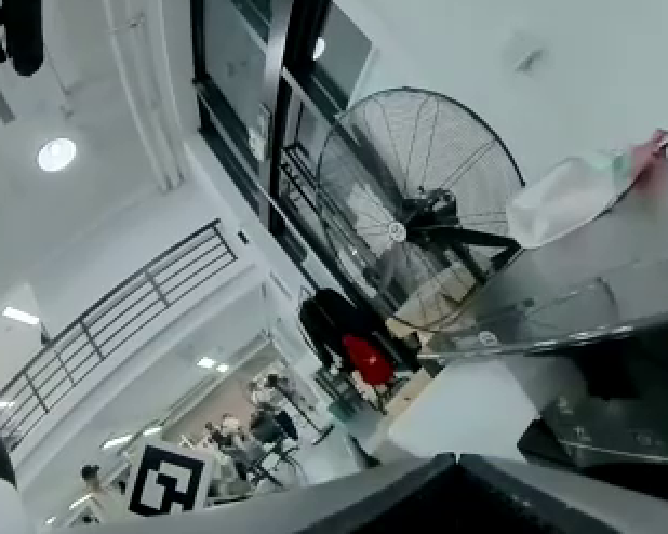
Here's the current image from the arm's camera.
**What distance is there between the point at (277,148) and the point at (506,334) (cm)? No need to be exact.**
319

**How far back from the lens is the point at (619,206) (cm)? No need to be exact.**
26

**Can you tell how far the point at (506,334) is from the camera (cm)? No need to be exact.**
22

